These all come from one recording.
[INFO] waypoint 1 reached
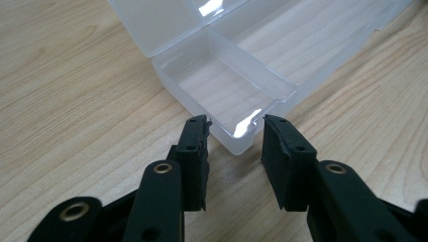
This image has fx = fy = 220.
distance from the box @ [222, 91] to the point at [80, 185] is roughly 92 mm
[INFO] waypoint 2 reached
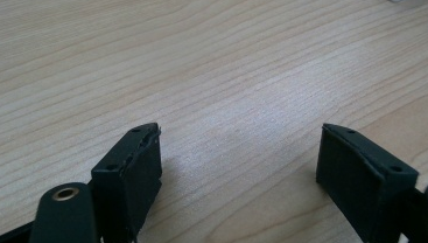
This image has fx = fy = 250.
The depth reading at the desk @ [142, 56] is 140 mm.
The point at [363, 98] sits 125 mm from the camera.
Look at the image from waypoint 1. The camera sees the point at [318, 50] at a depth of 145 mm.
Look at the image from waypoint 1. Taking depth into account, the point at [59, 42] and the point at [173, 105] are 118 mm apart.
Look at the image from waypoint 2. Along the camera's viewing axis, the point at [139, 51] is 142 mm out.
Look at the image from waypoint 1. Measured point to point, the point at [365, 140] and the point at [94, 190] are 139 mm apart.
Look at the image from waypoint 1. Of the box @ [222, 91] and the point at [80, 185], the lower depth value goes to the point at [80, 185].
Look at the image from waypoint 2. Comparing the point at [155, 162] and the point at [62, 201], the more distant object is the point at [155, 162].
